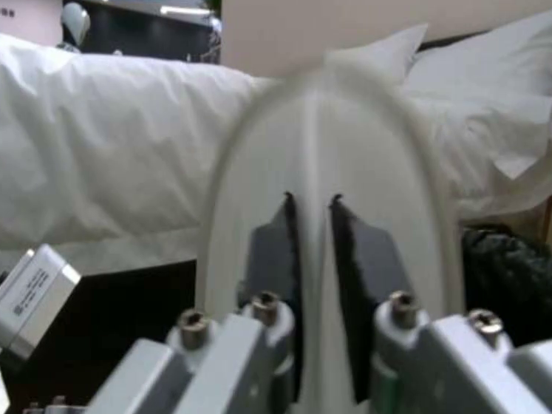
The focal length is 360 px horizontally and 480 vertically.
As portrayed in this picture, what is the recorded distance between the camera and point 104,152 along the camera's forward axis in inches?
18.91

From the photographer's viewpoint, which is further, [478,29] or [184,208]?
[478,29]

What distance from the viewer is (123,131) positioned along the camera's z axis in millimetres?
491

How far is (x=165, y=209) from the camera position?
526mm

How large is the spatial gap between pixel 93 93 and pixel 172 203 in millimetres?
148

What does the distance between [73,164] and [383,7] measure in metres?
1.94

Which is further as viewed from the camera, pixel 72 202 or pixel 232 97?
pixel 232 97

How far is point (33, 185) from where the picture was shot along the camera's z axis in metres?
0.45

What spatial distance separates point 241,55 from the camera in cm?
374.2

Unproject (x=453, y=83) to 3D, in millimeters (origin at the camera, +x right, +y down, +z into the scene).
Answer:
(659, -342, 1317)

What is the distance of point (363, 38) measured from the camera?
2162mm

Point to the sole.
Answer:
(316, 143)

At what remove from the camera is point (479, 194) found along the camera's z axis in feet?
2.74

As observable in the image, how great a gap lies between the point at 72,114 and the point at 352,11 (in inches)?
82.59

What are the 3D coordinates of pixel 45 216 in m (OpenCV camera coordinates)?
(-0.291, 0.010, 0.459)

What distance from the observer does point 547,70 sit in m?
1.13

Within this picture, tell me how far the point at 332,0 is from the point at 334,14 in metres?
0.08

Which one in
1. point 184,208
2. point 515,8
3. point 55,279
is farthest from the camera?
point 515,8
